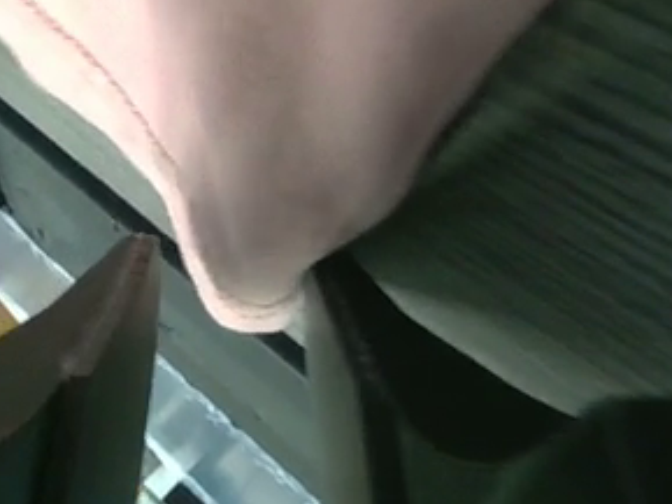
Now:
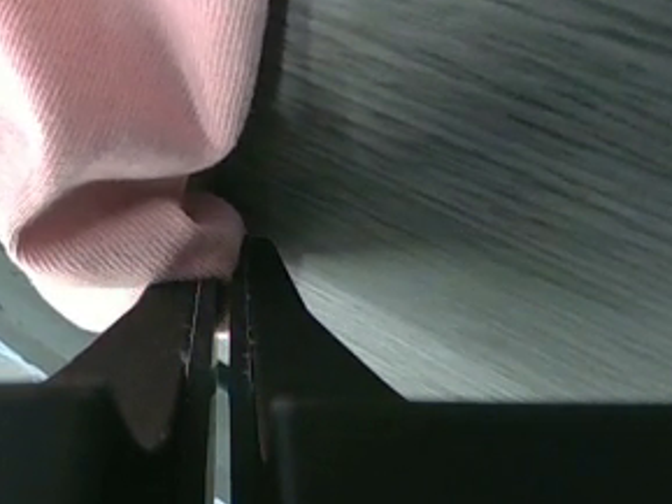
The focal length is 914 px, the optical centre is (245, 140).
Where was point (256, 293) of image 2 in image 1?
on the gripper
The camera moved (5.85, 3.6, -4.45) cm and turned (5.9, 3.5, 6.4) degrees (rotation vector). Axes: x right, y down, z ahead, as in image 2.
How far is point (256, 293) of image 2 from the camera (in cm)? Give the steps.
In image 1: it moves with the camera, so can't triangulate
Depth ≈ 11.1 cm
